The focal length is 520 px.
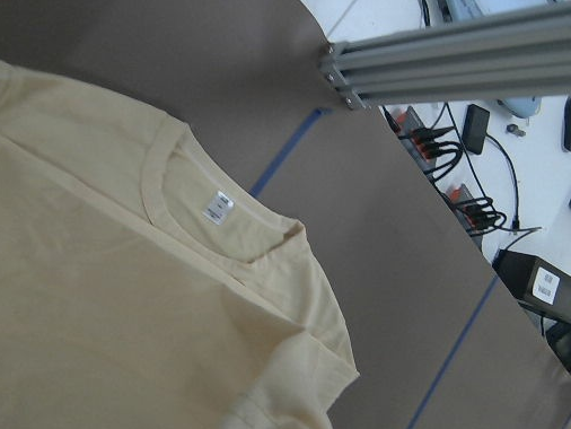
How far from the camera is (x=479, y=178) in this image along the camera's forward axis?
0.866 metres

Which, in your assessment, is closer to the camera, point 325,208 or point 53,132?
point 53,132

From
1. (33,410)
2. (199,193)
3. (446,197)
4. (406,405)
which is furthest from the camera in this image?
(446,197)

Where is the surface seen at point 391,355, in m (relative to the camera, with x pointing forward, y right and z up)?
(0.641, 0.129, -0.172)

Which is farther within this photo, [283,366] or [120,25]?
[120,25]

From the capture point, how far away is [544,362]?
2.862ft

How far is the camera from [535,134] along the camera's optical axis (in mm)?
952

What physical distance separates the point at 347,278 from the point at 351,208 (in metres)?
0.078

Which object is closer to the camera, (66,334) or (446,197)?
(66,334)

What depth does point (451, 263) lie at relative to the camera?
27.10 inches

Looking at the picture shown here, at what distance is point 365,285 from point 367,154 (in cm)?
14.9

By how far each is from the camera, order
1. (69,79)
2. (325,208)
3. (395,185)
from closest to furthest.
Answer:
(69,79) < (325,208) < (395,185)

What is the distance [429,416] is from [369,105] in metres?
0.434

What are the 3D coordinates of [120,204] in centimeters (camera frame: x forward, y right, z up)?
(42.3, -13.3, 0.8)

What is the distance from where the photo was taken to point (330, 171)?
54.7 cm

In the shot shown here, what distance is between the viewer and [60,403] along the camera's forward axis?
0.920 feet

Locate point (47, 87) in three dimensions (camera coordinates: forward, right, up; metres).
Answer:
(0.378, -0.171, 0.091)

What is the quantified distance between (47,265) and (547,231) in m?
0.948

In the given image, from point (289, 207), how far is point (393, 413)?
0.319 metres

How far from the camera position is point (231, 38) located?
46.2 cm

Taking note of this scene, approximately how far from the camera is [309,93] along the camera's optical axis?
51.8cm

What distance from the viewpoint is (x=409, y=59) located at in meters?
0.430

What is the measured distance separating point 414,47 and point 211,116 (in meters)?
0.179
